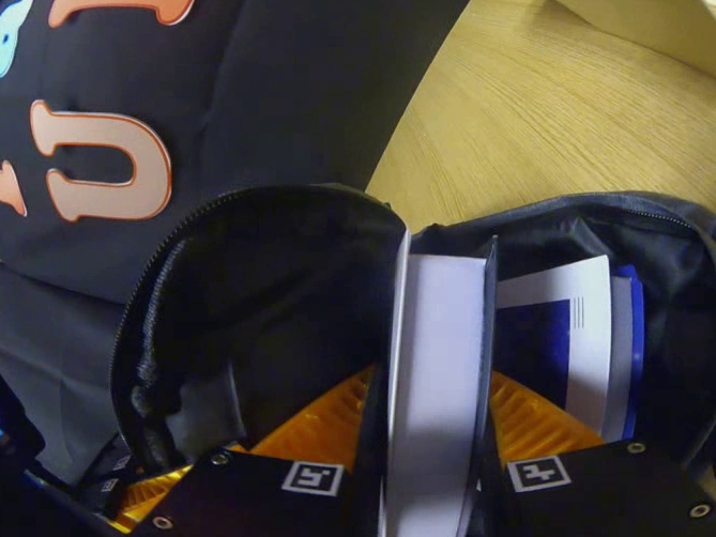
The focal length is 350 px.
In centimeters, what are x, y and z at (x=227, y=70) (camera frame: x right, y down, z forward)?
(-20.8, -31.5, 39.7)

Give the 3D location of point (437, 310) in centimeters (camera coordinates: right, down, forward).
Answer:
(3.0, 1.9, 13.0)

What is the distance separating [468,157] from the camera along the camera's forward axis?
0.334 m

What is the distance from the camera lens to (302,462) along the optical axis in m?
0.076

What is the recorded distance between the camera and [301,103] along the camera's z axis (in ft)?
1.585

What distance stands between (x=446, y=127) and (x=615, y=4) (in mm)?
304

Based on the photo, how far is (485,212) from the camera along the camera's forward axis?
30.2 centimetres

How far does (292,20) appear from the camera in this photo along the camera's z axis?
1.156ft

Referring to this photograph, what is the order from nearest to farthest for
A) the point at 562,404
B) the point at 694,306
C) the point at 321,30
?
the point at 694,306 < the point at 562,404 < the point at 321,30

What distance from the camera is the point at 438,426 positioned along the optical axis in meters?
0.116

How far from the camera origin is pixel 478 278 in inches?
5.18

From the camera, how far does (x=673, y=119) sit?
0.379 feet

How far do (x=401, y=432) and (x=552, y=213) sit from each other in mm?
156

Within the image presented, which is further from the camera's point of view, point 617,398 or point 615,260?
point 615,260

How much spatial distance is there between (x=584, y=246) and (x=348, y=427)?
0.160 metres

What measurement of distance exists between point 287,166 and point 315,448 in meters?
0.575

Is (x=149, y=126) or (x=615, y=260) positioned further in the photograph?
(x=149, y=126)

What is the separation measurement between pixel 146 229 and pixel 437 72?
648 mm

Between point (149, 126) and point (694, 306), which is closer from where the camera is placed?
point (694, 306)

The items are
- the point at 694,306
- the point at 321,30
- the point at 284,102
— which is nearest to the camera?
the point at 694,306

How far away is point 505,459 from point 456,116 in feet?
1.328

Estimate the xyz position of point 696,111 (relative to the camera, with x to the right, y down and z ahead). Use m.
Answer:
(0.184, -0.095, 0.099)

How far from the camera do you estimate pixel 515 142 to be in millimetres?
263
